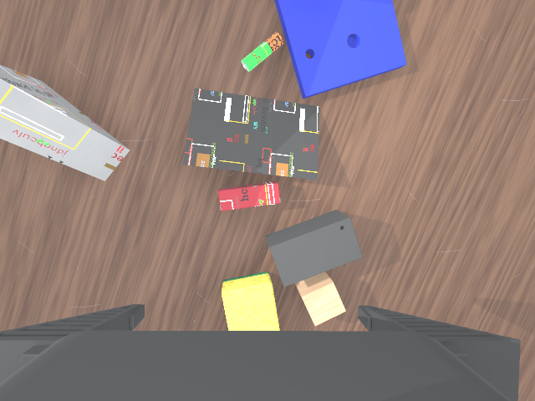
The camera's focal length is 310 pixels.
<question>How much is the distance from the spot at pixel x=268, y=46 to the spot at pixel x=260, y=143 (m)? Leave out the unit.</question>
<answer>0.105</answer>
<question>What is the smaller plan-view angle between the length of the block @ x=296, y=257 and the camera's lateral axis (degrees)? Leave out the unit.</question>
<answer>19</answer>
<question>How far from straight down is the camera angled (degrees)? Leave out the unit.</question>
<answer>10</answer>
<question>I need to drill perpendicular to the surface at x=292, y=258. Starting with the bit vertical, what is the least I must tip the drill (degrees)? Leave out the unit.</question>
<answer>0</answer>
